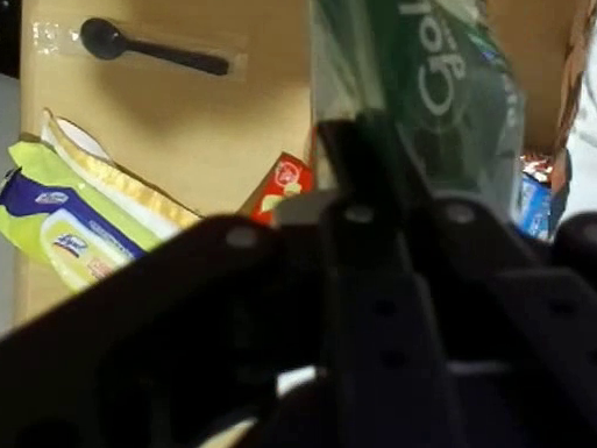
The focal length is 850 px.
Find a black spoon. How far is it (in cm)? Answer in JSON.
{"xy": [106, 42], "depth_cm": 73.7}
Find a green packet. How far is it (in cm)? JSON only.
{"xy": [411, 62], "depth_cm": 16.7}
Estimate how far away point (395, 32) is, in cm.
16.6
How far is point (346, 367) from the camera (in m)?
0.088
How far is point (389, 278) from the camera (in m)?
0.104
